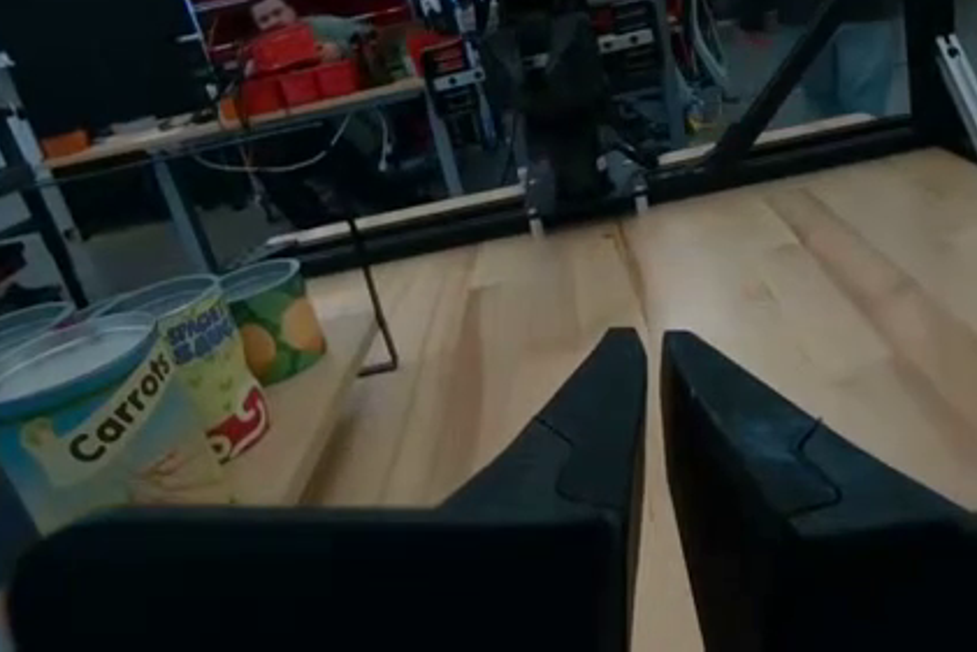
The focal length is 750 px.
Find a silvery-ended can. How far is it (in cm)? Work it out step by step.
Pixel: (182, 302)
Endpoints: (155, 286), (265, 430)
Span in pixels = sqrt((265 - 155)**2 + (430 - 286)**2) = 181 px
Actual span ~ 9.4 cm
Distance = focal length * actual span / span in pixels = 750 * 9.4 / 181 = 39.0 cm
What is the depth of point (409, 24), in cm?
339.2
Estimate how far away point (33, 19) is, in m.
3.551
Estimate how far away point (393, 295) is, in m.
0.676
